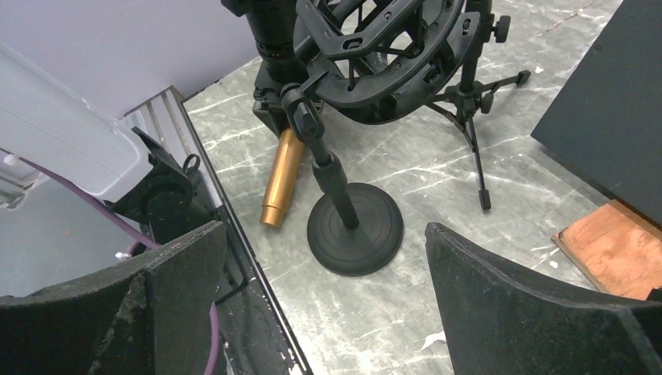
* **jaw tips to the round-based stand near (357, 250) forward along the approach axis:** 10.1cm
* **the tripod stand near (463, 94) depth (from camera):** 36.1cm
* **the round-based stand near (357, 250) L/R of the jaws:** Right
* **side shift to align with the tripod stand near (463, 94):** 14.0cm right
